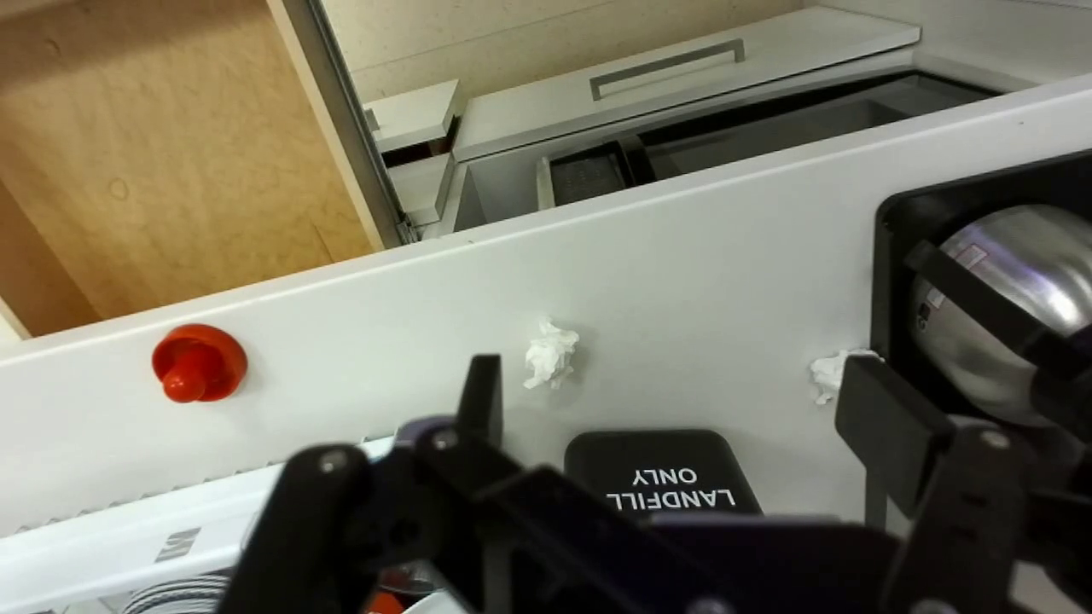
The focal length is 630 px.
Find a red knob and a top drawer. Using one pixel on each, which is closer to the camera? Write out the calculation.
Red knob: pixel (199, 359), depth ~ 54.9 cm
Top drawer: pixel (816, 37), depth ~ 98.6 cm
Comparison: 54.9 < 98.6
Closer to the camera: red knob
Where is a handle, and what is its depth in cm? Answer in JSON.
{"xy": [734, 45], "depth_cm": 98.3}
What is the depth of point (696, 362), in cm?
61.7
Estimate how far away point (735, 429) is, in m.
0.662
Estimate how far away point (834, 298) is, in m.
0.589
